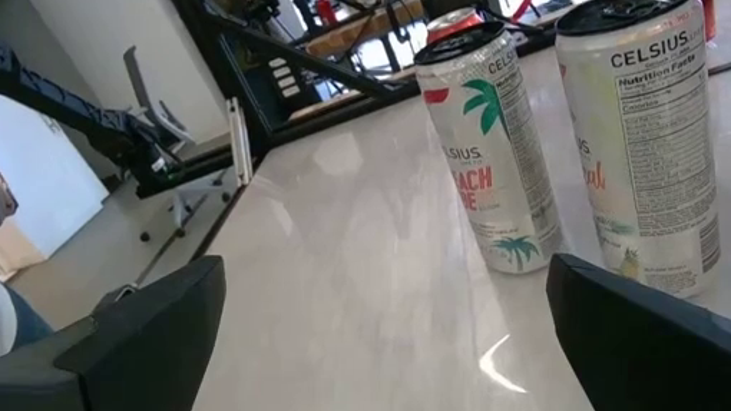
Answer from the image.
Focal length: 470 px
is the point at 254,126 closer than 18 inches to the camera
No
Checking: how far is the point at 446,6 from my camera right now? Reply in plain English.
The camera sees the point at 446,6 at a depth of 25.8 inches.
Next, the distance between the point at 112,181 and the point at 78,36. Reply in plain English.
The point at 112,181 and the point at 78,36 are 46.6 inches apart.
From where this photo was taken, how far away is the point at 112,181? Reply in plain English.
The point at 112,181 lies at roughly 152.5 inches from the camera.
